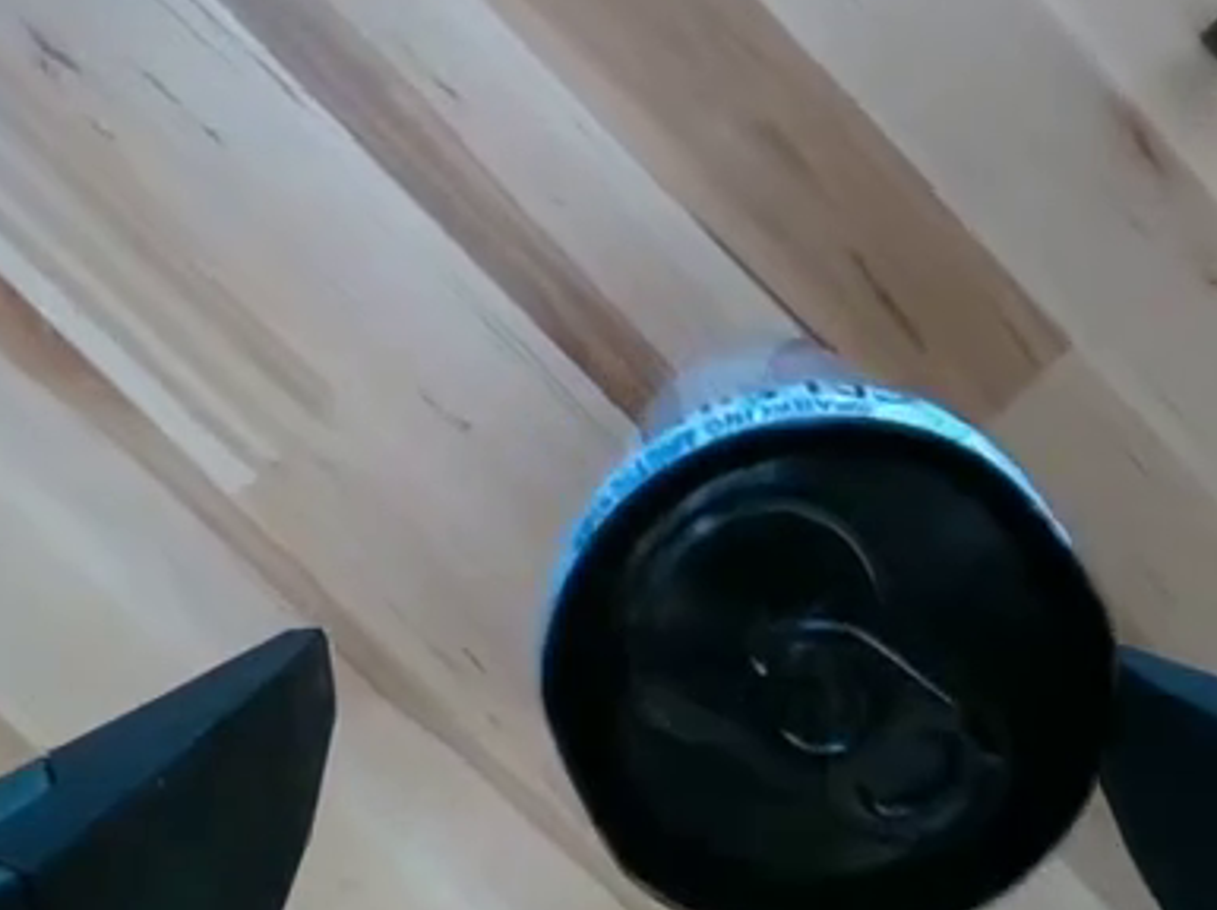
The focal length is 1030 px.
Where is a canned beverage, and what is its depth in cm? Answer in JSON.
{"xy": [829, 661], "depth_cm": 10.1}
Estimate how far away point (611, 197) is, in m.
0.241
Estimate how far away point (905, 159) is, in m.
0.235
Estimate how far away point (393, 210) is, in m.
0.246
